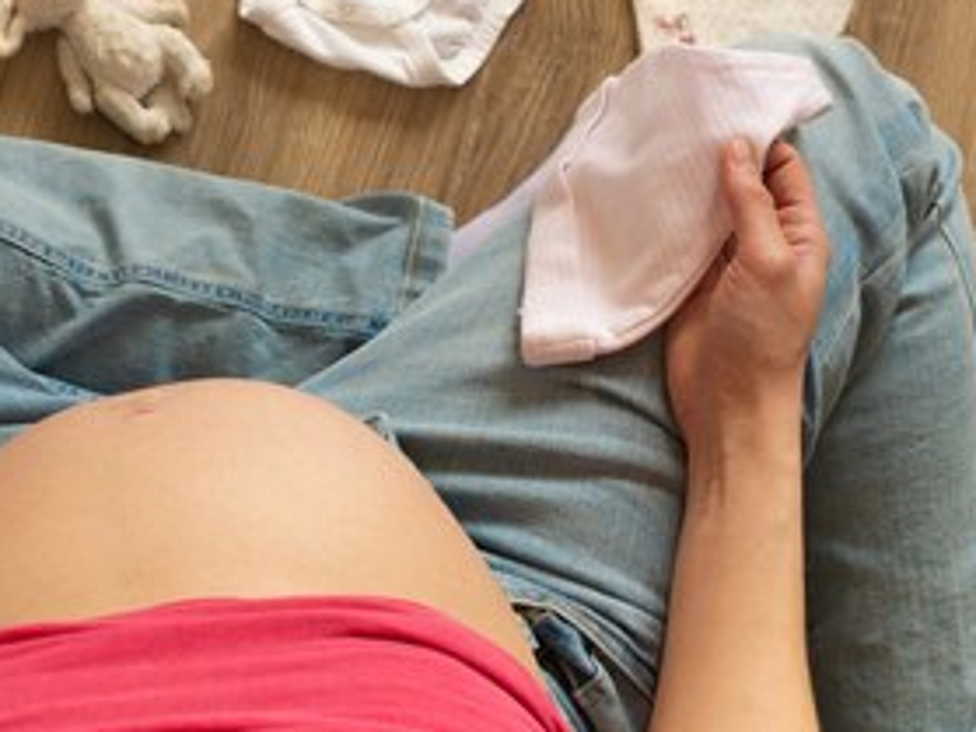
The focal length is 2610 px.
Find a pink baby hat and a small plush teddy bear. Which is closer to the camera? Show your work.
Pink baby hat: at (648, 194), depth ~ 133.8 cm
Small plush teddy bear: at (99, 36), depth ~ 151.2 cm
Compare the depths: 133.8 < 151.2
Answer: pink baby hat
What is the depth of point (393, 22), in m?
1.558
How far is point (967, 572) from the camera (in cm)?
127.8
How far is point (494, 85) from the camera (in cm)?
156.7
